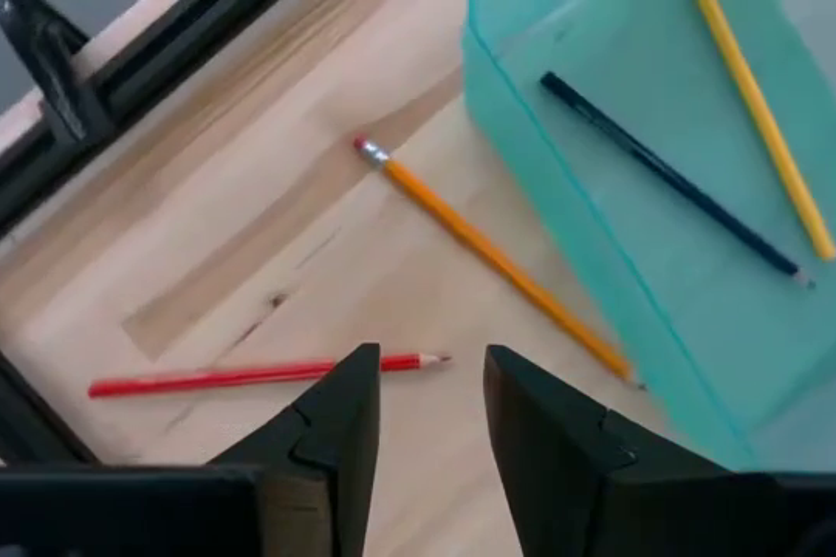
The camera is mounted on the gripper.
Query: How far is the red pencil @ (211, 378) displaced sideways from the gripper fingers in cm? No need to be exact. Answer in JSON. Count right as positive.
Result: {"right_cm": -10}
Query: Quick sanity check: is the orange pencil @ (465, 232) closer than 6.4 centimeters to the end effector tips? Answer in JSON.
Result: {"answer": false}
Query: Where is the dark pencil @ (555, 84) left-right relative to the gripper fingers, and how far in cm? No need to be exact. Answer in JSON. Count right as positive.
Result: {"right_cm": 7}
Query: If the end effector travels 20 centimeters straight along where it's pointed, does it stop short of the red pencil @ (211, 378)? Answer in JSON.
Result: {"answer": false}
